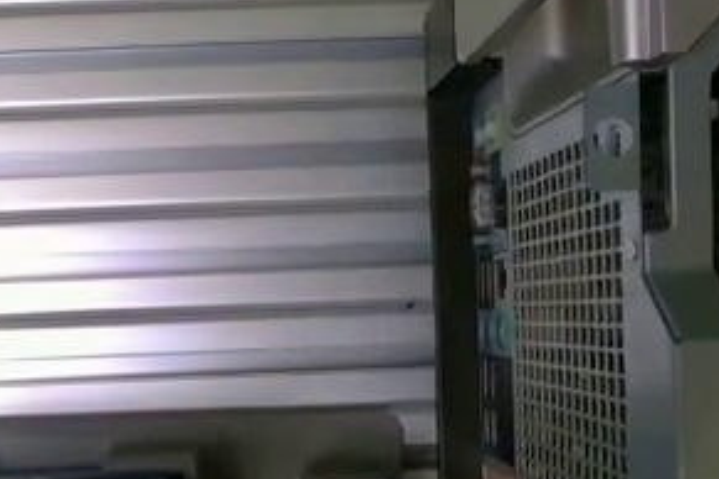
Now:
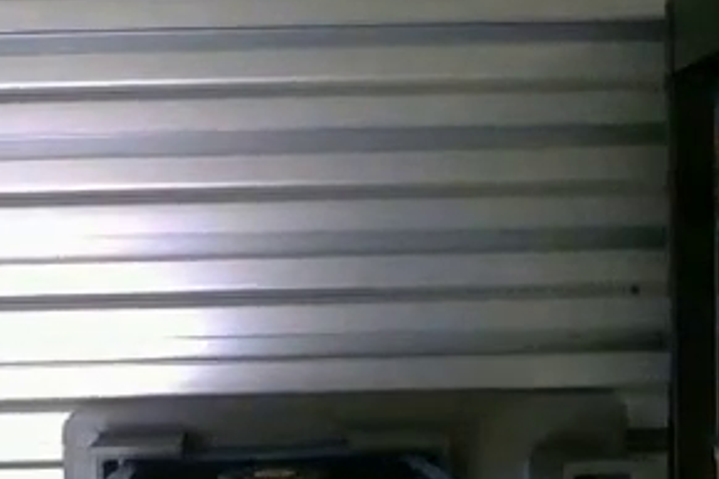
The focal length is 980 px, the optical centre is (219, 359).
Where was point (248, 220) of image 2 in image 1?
[27, 243]
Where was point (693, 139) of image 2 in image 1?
[447, 156]
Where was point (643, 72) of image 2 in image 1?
[410, 89]
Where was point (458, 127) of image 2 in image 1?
[226, 146]
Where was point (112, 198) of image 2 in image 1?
out of view
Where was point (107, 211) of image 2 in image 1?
out of view
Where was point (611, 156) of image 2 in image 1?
[380, 173]
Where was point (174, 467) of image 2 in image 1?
out of view
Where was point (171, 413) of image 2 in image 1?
out of view
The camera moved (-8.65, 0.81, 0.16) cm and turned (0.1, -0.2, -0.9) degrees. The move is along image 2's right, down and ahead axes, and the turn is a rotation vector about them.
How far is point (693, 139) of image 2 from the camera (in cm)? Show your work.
In image 1: (447, 156)
Lens distortion: small
Corrected for the turn = (447, 156) rotated by (-0.1, 0.2, 0.9) degrees = (454, 161)
Shift in x = 454 - 693 = -239 px
Pixels from centre = 454 - 219 = 235 px
Depth = (focal length × move right - pixels from centre × move ahead) / shift = (980 × (-8.65) - 235 × 0.16) / (-239) = (-8477 - 37.6) / (-239) = -8514.6 / (-239) = 35.6 cm
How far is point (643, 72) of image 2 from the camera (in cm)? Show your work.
In image 1: (410, 89)
Lens distortion: small
Corrected for the turn = (410, 89) rotated by (-0.1, 0.2, 0.9) degrees = (418, 94)
Shift in x = 418 - 643 = -225 px
Pixels from centre = 418 - 219 = 199 px
Depth = (focal length × move right - pixels from centre × move ahead) / shift = (980 × (-8.65) - 199 × 0.16) / (-225) = (-8477 - 31.84) / (-225) = -8508.84 / (-225) = 37.8 cm
